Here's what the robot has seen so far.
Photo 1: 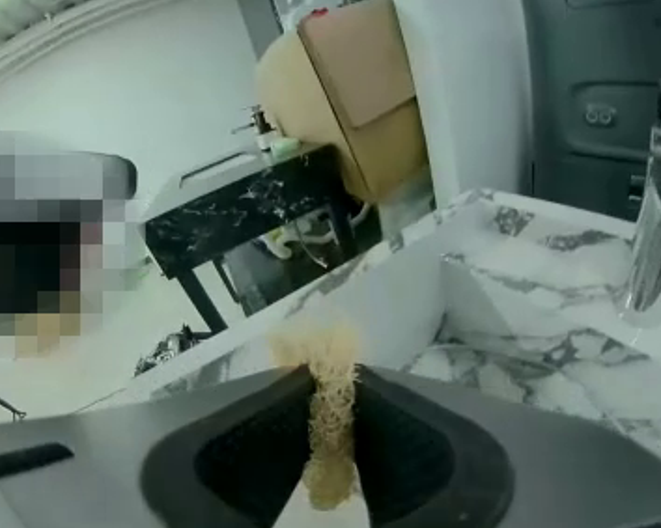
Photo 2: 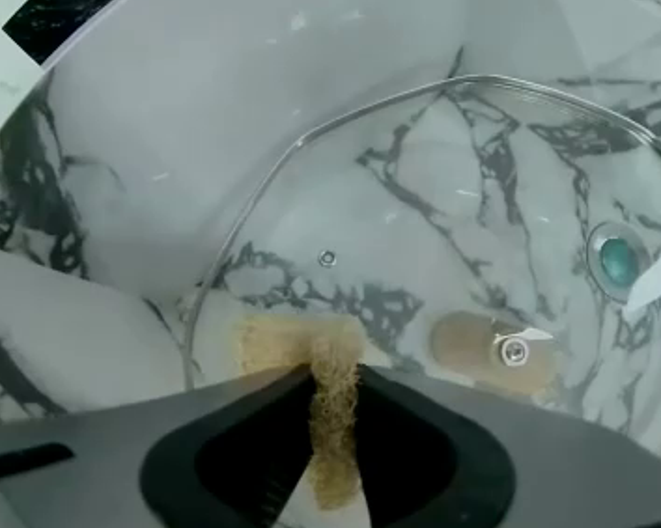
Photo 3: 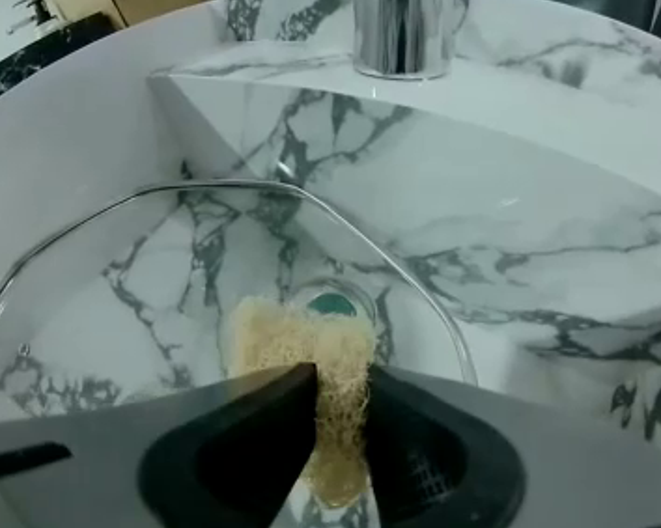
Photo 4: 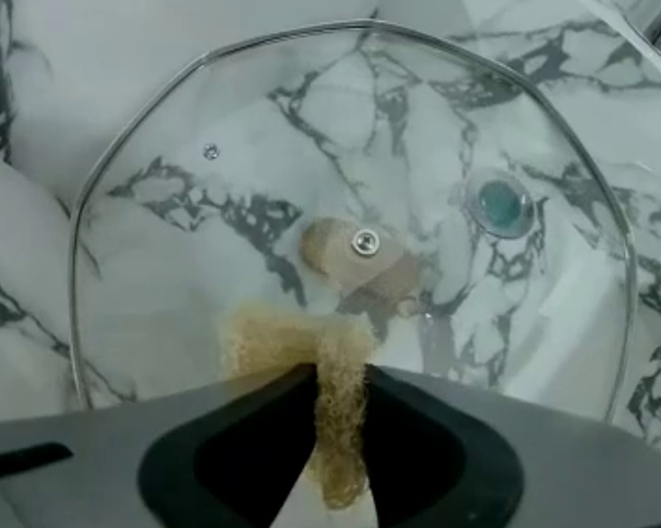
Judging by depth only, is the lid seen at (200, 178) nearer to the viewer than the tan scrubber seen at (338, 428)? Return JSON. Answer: {"estimate": false}
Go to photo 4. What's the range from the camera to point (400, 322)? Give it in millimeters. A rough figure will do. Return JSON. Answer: {"estimate_mm": 170}
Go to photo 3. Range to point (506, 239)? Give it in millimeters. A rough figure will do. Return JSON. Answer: {"estimate_mm": 110}
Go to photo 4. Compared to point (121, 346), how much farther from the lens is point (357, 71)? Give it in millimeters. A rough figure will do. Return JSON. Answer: {"estimate_mm": 58}
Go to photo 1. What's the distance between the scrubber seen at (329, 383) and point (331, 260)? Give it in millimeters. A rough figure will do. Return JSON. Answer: {"estimate_mm": 1071}
